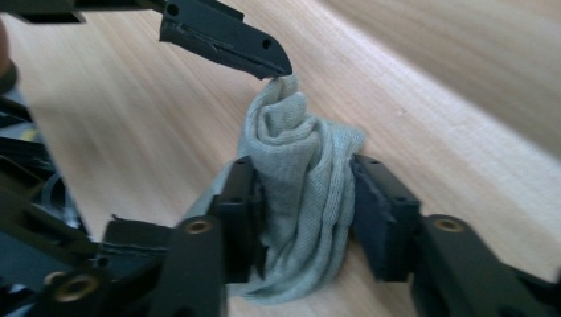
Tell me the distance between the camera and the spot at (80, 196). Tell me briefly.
I'd estimate 175 mm.
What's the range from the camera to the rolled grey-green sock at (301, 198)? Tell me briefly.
92 mm.
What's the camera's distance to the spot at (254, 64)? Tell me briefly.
Maybe 94 mm.
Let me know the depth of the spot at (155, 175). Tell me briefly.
Somewhere near 152 mm.
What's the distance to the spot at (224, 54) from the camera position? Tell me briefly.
91 mm or so.
